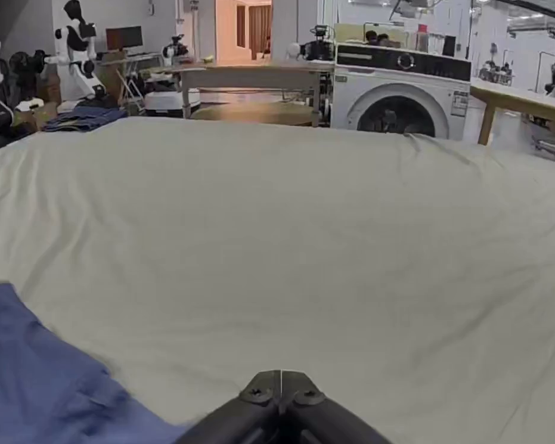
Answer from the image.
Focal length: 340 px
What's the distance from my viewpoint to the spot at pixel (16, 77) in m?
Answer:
3.45 meters
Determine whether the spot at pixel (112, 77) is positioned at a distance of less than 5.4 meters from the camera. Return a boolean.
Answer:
true
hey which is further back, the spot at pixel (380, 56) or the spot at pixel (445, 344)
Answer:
the spot at pixel (380, 56)
